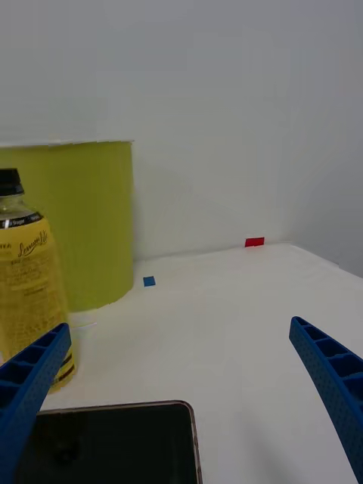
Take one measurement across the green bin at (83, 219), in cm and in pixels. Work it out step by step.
Physical span ≈ 22.6 cm
Edge pixels: (65, 144), (74, 311)
Span in the image = √((74 - 65)² + (311 - 144)²) = 167 px
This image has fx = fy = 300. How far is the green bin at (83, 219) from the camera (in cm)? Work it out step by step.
Distance = focal length · physical span / span in the image = 300 · 22.6 / 167 = 40.6 cm
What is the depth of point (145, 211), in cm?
58.6
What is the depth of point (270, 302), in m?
0.421
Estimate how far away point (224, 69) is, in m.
0.529
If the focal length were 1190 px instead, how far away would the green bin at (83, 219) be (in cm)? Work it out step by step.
Distance = focal length · physical span / span in the image = 1190 · 22.6 / 167 = 161.0 cm
